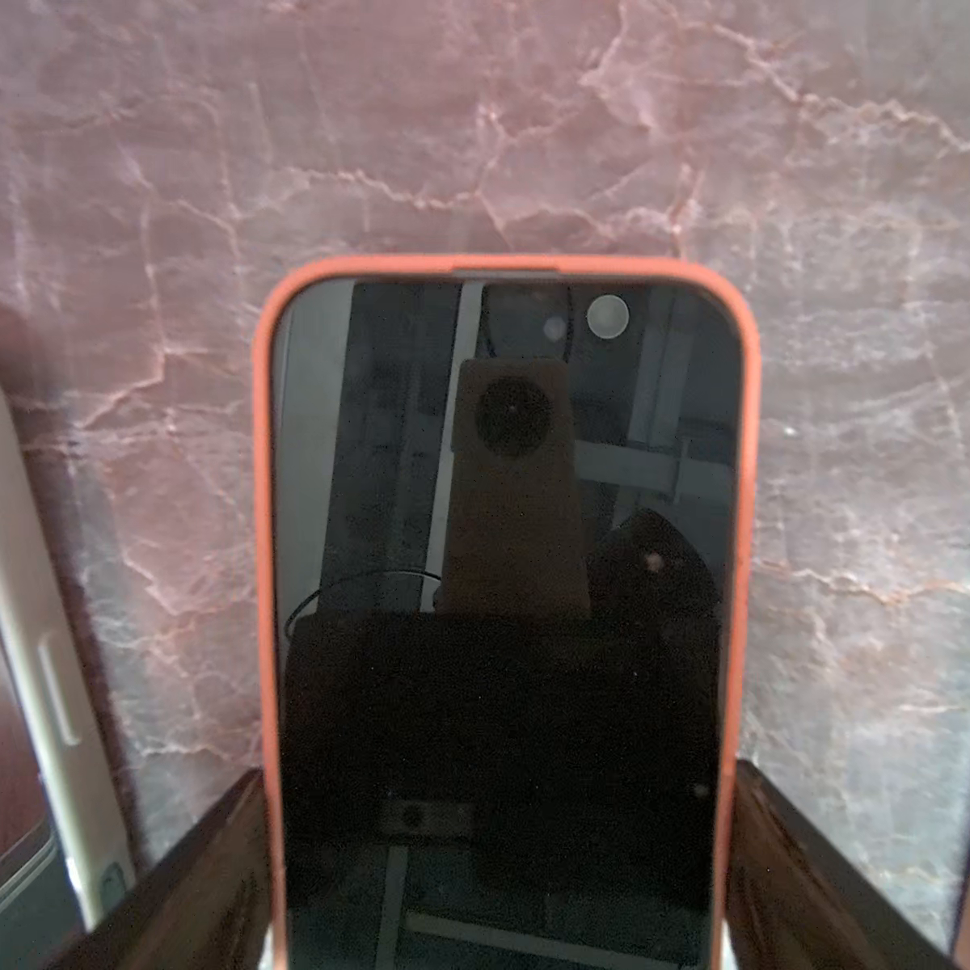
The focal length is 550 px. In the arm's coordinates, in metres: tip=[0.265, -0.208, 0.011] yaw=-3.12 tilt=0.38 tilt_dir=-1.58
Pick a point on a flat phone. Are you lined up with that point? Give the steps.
Flat phone: pixel (503, 587)
Spot straight below the gripper: (497, 788)
Offset right in the image ≈ 0.001 m
Offset up in the image ≈ 0.036 m
Image right, in the arm's axes = (cos(yaw), sin(yaw)) = (cos(-3.12), sin(-3.12)) = (-1.000, -0.022)
Image up, in the arm's axes = (-sin(yaw), cos(yaw)) = (0.022, -1.000)
Move = offset right * image right + offset up * image up = 0.001 * (-1.000, -0.022) + 0.036 * (0.022, -1.000) = (0.000, -0.036) m
New position = tip + move = (0.265, -0.208) + (0.000, -0.036) = (0.265, -0.244) m
Distance to move = sqrt(0.000^2 + (-0.036)^2) = 0.036 m
Lined up (within 0.02 m)? 0.036 >= 0.02, so no
